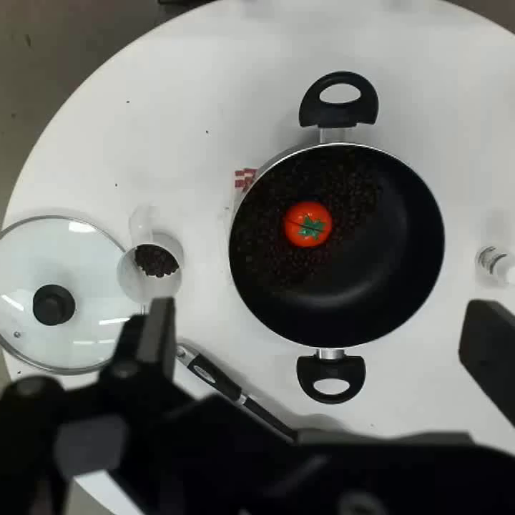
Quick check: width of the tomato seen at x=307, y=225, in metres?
around 0.064 metres

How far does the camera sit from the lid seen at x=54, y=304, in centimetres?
around 71.3 centimetres

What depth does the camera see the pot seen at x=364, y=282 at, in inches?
around 27.4 inches

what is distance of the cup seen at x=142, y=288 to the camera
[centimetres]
around 70.4 centimetres

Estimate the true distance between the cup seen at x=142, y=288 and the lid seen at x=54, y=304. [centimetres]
around 12.3 centimetres

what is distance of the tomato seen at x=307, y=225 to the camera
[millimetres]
around 687 millimetres

